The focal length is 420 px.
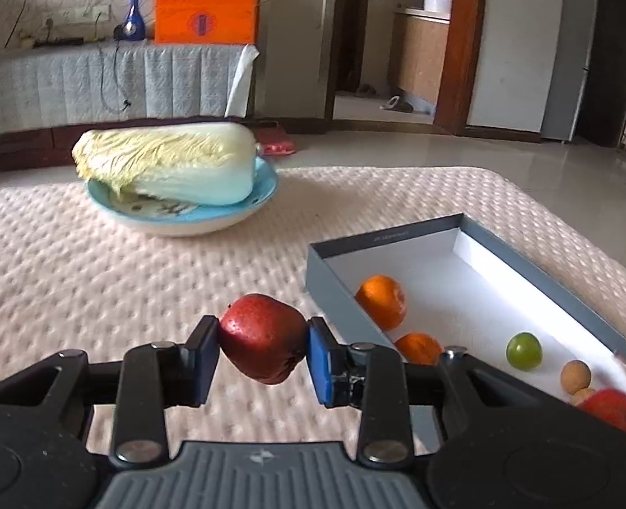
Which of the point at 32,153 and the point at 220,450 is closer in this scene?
the point at 220,450

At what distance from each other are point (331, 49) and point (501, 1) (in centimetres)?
129.3

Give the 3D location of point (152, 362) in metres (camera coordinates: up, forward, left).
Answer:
(-0.025, 0.089, 0.036)

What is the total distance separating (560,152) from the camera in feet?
9.44

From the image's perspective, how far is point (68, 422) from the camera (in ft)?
0.23

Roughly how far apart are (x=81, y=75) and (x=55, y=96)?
0.479 feet

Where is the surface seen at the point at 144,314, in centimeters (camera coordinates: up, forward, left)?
(-4.6, 29.1, 12.3)

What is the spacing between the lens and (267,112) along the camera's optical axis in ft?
6.99

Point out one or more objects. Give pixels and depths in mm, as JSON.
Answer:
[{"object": "quilted bed", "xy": [12, 281], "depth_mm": 293}, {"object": "red apple", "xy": [263, 345], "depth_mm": 132}, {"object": "open box", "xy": [490, 292], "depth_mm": 359}]

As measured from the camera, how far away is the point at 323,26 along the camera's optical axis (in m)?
1.95

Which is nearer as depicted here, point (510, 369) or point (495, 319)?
point (510, 369)

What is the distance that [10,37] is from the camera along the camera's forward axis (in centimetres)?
144.9

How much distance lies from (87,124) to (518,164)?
242.1 centimetres

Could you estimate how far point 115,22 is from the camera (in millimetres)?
1625

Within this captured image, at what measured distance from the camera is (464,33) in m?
2.30

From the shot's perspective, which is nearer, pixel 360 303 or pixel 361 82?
pixel 360 303

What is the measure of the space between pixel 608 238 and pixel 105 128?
2.40 meters

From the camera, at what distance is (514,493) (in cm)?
5.2
